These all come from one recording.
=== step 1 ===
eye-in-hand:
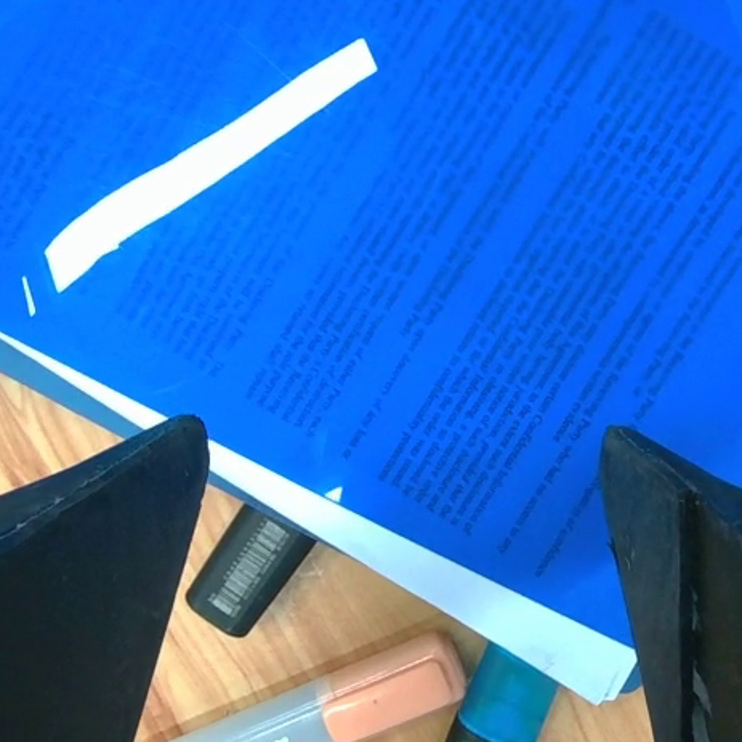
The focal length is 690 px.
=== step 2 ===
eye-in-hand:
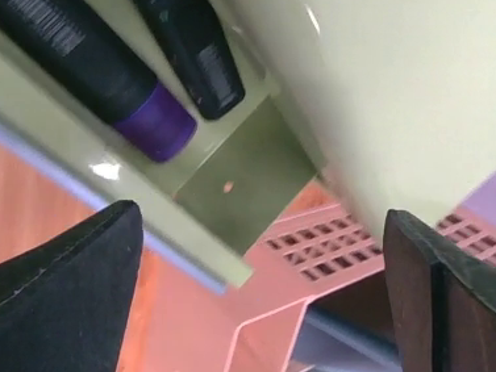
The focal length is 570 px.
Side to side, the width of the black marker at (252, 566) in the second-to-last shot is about 0.025 m.
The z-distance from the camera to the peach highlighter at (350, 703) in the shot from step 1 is 0.218 m.
